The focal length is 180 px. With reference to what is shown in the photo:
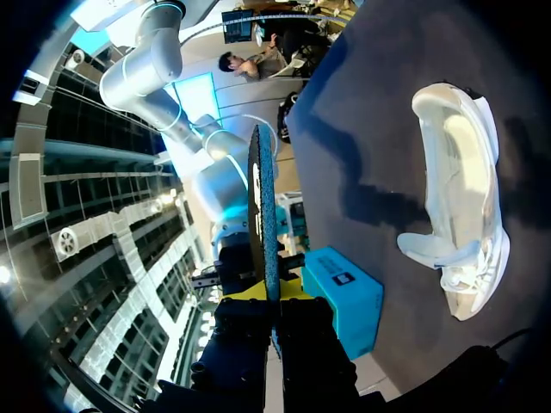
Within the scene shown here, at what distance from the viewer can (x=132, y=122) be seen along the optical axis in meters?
3.83

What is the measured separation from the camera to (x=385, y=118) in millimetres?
269

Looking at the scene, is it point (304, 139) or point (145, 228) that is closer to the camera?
point (304, 139)

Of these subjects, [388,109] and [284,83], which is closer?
[388,109]

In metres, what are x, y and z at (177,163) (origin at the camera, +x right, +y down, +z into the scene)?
(-1.060, -0.515, 1.759)

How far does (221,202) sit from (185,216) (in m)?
6.71

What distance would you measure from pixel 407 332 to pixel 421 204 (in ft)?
1.00

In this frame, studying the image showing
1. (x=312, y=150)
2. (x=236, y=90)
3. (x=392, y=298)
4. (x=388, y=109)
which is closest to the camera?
(x=388, y=109)

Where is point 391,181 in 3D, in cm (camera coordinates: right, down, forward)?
(23.6, -5.8, 31.0)

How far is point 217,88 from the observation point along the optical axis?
61.61 inches

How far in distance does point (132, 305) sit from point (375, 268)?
183.54 inches

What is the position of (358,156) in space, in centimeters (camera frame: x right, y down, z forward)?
(20.9, -13.5, 40.3)

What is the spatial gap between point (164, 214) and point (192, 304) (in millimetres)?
3469

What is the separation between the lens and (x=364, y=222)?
442mm

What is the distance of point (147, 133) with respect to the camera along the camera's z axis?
4.71 metres

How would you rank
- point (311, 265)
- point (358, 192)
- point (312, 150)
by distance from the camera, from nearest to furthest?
point (358, 192) < point (311, 265) < point (312, 150)

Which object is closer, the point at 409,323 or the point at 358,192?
the point at 409,323

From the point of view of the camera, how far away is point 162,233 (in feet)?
17.79

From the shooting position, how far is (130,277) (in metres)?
3.21

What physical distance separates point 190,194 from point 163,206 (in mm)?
4255

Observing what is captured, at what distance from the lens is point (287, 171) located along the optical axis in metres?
2.33

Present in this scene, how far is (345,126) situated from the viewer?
0.42 metres

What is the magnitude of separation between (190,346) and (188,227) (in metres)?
4.33
